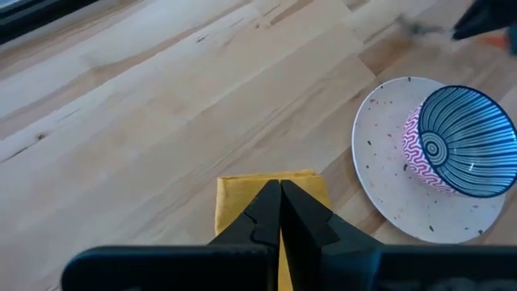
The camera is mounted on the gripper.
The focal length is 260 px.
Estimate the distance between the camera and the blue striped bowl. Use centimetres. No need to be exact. 31
